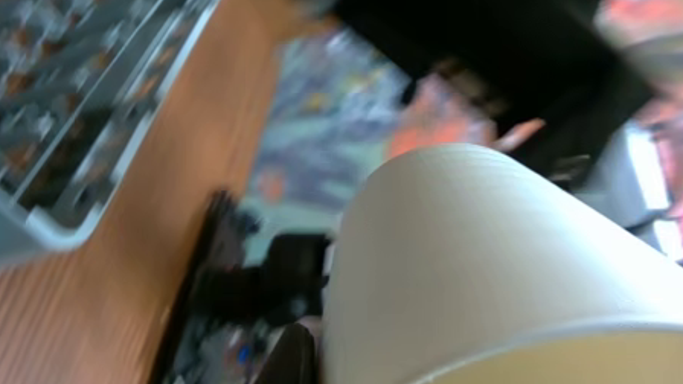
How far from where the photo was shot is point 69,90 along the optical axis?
39.3 cm

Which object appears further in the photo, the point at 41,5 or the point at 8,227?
the point at 41,5

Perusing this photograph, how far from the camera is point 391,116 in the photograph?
3.365 feet

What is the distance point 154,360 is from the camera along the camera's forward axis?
0.475m

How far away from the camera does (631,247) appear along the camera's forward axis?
8.3 cm

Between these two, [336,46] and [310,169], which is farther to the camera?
[310,169]

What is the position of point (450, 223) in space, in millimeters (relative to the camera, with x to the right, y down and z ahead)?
(20, 6, 95)

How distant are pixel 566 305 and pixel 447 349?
0.052ft

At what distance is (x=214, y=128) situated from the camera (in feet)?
2.157

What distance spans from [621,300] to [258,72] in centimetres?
81.5

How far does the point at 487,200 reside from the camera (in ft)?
0.328

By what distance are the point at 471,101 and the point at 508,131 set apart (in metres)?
0.022

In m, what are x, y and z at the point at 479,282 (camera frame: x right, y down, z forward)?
(0.020, 0.013, 0.074)

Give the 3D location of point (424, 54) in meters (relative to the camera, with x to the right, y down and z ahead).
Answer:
(0.036, -0.060, 0.216)

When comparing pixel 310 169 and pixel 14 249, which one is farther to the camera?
pixel 310 169

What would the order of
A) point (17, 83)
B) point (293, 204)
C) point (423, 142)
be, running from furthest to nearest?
point (293, 204) → point (423, 142) → point (17, 83)

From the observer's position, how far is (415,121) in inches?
40.56

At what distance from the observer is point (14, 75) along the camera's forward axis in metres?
0.374

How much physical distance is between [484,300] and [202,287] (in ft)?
1.600

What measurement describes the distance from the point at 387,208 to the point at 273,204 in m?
1.133

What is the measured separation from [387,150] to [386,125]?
6.5 centimetres

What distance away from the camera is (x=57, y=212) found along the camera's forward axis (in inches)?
12.46

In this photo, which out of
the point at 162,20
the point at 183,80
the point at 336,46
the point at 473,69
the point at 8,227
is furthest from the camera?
the point at 336,46
